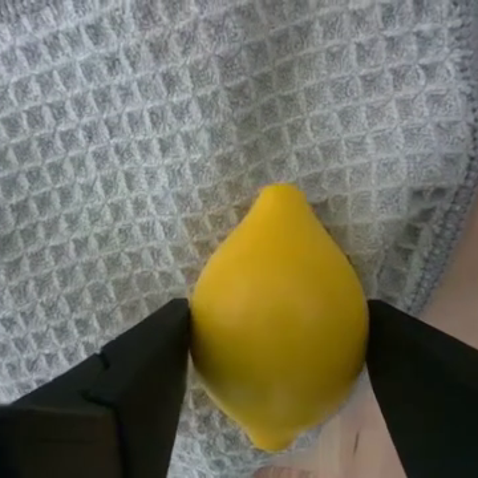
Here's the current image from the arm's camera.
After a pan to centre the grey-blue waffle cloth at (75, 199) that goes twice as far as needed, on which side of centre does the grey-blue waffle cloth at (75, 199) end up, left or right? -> Right
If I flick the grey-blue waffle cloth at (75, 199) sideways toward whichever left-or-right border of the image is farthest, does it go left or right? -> Right
